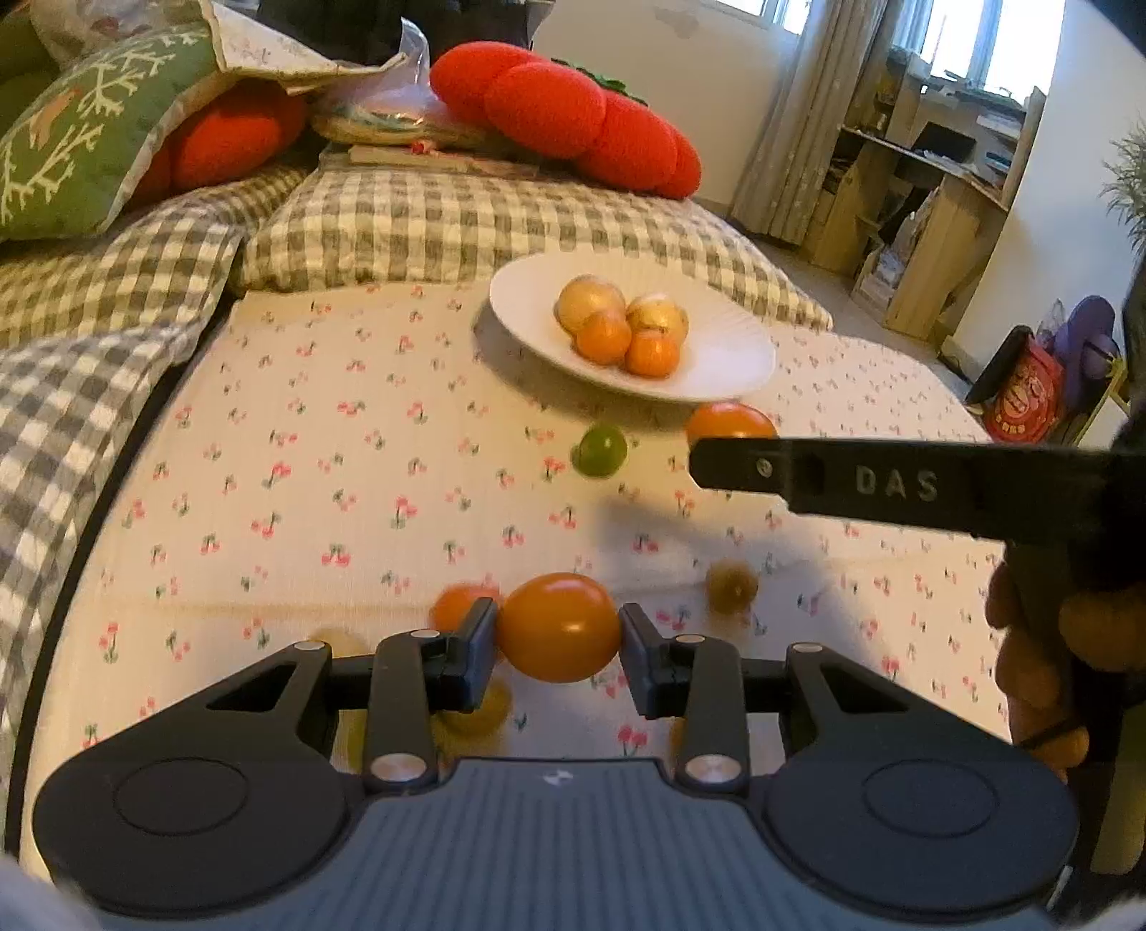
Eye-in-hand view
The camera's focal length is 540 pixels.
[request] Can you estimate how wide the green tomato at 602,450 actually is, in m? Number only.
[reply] 0.027
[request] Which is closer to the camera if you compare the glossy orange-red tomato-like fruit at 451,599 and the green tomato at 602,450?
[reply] glossy orange-red tomato-like fruit
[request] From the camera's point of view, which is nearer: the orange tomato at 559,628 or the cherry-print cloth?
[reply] orange tomato
